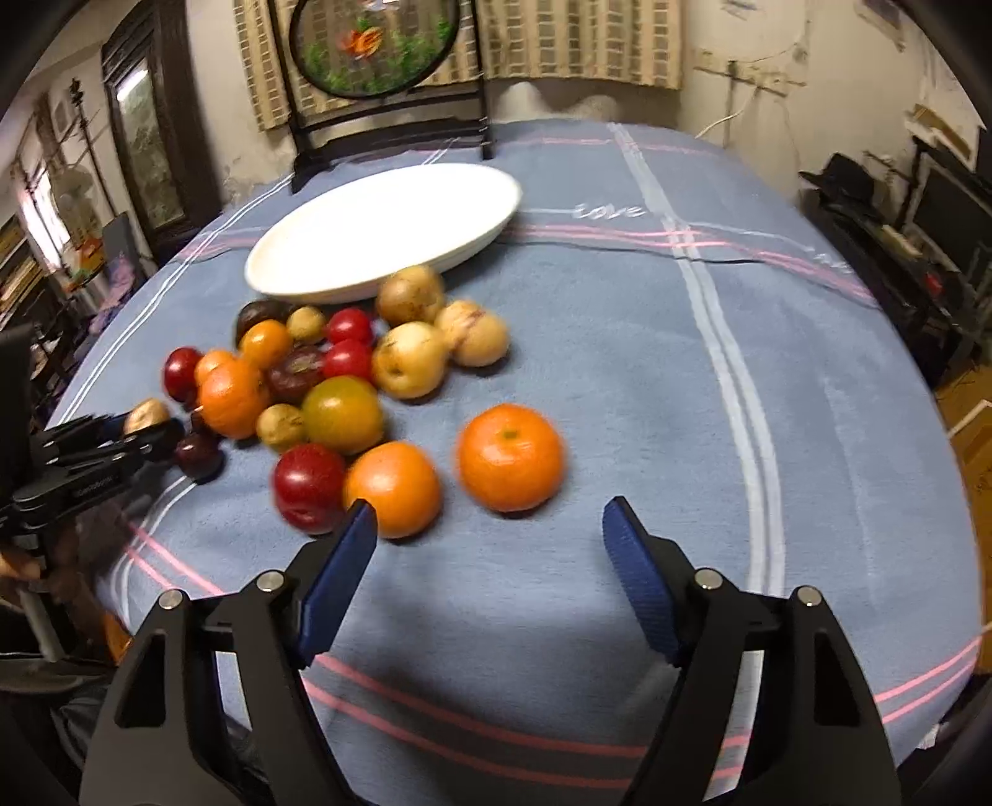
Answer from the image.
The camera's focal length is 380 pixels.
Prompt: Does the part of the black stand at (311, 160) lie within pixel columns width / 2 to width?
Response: no

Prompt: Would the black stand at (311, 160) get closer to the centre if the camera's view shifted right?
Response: no

